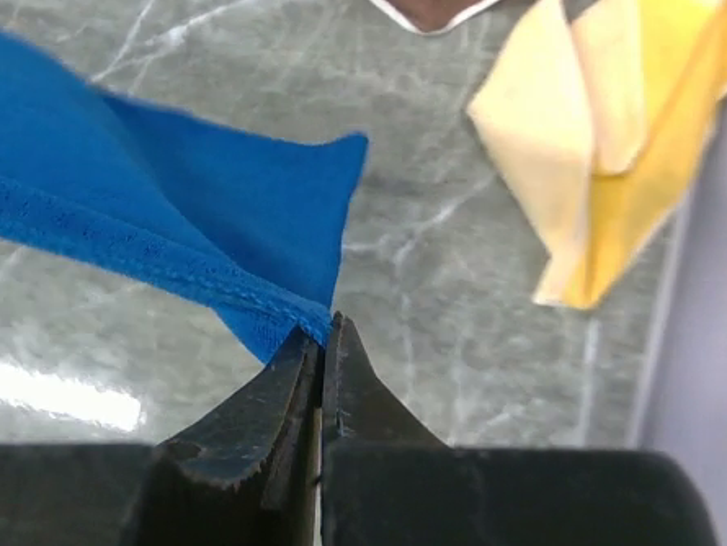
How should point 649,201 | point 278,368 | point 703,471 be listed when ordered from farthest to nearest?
point 649,201
point 703,471
point 278,368

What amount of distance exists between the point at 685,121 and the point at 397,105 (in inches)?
7.82

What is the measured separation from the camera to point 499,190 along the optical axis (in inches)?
17.43

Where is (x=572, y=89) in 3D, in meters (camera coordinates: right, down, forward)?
(0.137, -0.121, 0.418)

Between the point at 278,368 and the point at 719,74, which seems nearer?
the point at 278,368

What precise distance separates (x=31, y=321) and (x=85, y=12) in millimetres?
215

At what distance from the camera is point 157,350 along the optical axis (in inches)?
17.04

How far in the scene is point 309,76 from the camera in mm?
437

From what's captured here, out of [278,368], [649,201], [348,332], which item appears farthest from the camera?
[649,201]

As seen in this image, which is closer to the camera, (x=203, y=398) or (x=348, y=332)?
(x=348, y=332)

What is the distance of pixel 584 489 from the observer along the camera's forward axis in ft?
0.108

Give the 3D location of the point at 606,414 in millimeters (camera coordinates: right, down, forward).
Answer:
(167, 97, 446)

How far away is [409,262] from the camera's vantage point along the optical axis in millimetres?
440

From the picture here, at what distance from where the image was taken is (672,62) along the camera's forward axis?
1.439 feet

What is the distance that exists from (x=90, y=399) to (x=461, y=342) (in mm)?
254

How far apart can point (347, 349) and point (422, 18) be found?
36.4cm

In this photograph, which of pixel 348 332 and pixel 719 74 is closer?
pixel 348 332

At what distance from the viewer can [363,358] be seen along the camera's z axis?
0.116 metres

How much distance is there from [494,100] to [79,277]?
0.993ft

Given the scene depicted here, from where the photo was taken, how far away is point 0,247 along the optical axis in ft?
1.404

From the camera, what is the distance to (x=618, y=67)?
1.428 ft

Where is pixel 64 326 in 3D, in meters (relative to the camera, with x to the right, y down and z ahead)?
(-0.203, 0.036, 0.430)

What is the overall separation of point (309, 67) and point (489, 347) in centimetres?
22.8
